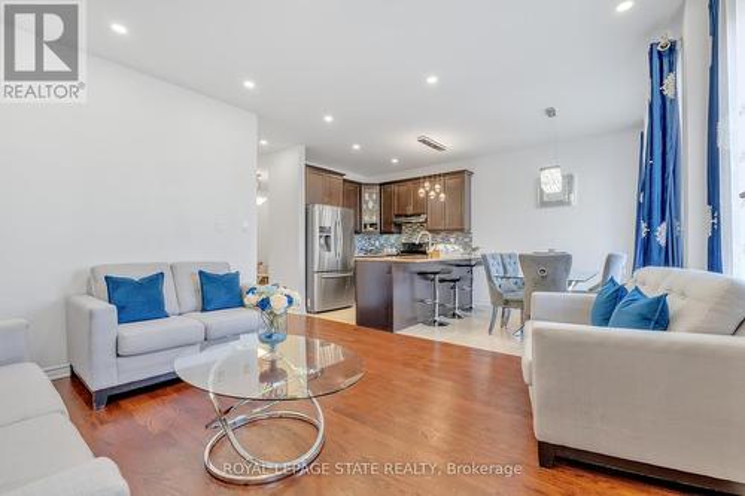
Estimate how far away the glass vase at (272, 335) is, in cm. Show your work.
Endpoints: (272, 311), (271, 360)
Actual size ≈ 28.3 cm
Size in the image = sqrt((272 - 271)^2 + (360 - 311)^2) = 49 px
Focal length ≈ 340 px
Distance from the camera = focal length * actual size / size in the image = 340 * 28.3 / 49 = 196.4 cm
